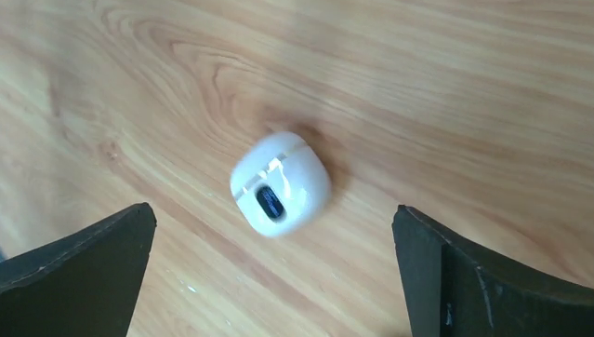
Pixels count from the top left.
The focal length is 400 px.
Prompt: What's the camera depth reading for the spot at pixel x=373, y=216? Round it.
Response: 0.19 m

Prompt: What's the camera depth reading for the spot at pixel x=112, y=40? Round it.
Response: 0.28 m

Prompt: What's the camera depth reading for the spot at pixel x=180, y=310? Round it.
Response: 0.31 m

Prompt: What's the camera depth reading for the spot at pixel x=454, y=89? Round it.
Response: 0.16 m

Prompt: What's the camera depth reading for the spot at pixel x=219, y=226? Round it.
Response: 0.26 m

